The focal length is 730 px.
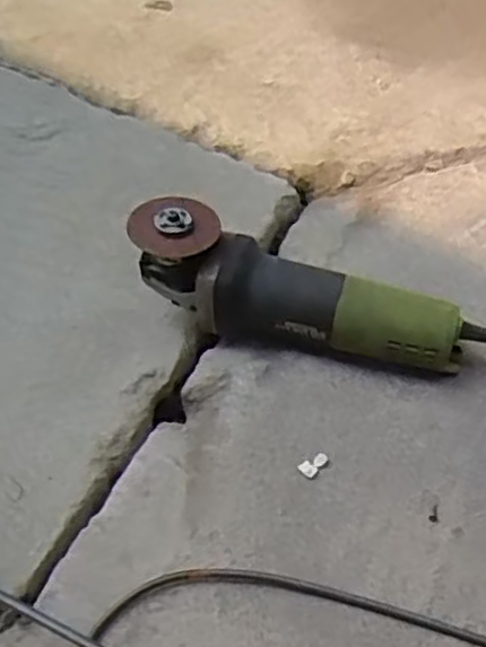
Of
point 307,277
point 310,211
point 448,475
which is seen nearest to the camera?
point 448,475

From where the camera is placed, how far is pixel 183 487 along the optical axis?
0.576 metres

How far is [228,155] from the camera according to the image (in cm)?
88.2

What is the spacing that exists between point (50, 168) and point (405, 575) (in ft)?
1.961

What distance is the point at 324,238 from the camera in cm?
76.5

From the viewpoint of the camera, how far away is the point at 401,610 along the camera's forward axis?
19.05 inches

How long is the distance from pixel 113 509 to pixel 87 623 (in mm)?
92

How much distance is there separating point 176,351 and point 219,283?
0.088 metres

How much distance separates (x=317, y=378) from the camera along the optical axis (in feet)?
2.092

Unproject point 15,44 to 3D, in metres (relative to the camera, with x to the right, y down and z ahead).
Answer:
(-0.265, -0.327, 1.019)

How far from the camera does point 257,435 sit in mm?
603

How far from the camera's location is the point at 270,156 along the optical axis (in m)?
0.874

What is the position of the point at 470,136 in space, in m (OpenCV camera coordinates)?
(0.270, -0.216, 0.865)

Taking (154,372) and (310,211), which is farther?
(310,211)

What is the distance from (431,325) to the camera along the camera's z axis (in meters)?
0.607

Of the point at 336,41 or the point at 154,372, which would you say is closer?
the point at 154,372

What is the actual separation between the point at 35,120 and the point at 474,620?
0.725 metres

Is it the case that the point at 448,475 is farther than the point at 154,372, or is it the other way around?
the point at 154,372

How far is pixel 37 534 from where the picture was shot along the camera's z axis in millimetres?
565

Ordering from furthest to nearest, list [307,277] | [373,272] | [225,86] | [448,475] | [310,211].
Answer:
1. [225,86]
2. [310,211]
3. [373,272]
4. [307,277]
5. [448,475]

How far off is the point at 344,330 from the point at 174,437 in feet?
0.550

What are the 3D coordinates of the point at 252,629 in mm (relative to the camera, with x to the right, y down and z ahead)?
(6, 216, 490)

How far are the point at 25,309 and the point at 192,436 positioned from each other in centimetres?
21.5
